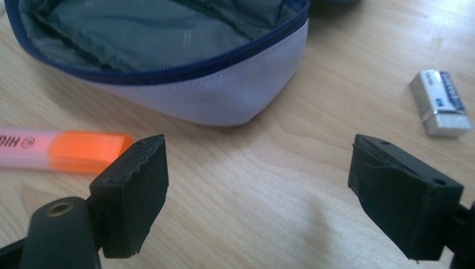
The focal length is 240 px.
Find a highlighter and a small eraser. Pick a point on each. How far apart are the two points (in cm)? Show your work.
Highlighter: at (70, 150), depth: about 13.6 cm
Small eraser: at (446, 120), depth: about 13.7 cm
Difference across the image: about 21.3 cm
Depth difference = 13.7 - 13.6 = 0.1 cm
Straight-line distance = sqrt(difference across the image^2 + depth difference^2) = sqrt(21.3^2 + 0.1^2) = 21.3 cm
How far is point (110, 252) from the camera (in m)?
0.066
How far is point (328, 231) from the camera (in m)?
0.122
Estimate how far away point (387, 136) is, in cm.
14.6
